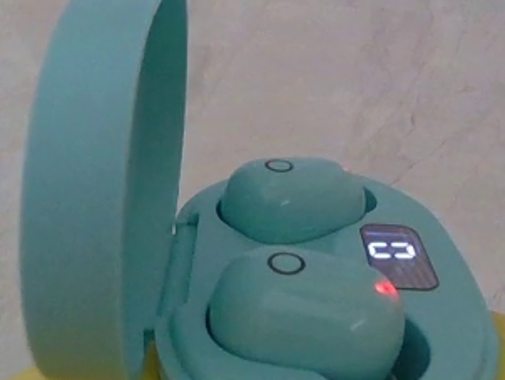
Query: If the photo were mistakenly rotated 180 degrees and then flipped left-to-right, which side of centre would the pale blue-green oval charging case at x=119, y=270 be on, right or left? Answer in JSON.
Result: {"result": "left"}
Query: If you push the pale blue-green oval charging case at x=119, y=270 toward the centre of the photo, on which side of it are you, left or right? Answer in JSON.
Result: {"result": "left"}
